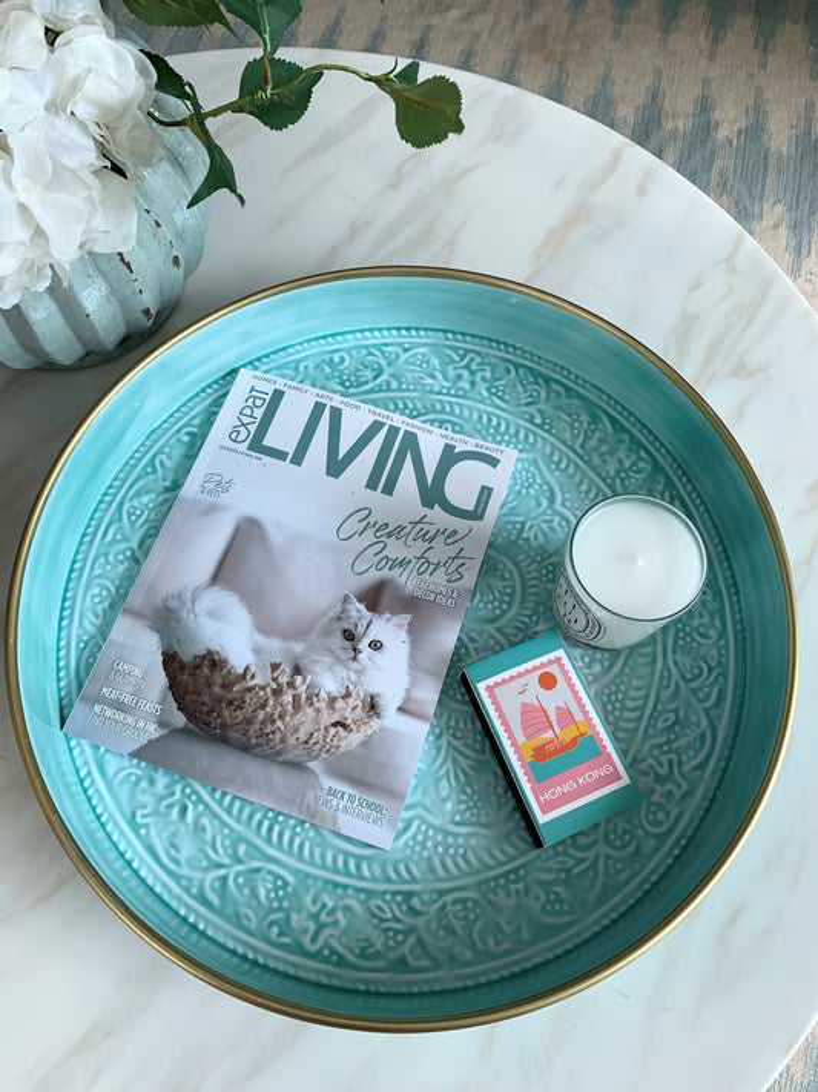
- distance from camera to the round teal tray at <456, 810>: 840 millimeters.
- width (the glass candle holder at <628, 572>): 84 millimeters.
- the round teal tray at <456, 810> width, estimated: 487 millimeters.
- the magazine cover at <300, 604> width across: 201 millimeters.
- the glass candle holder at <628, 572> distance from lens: 839 millimeters.
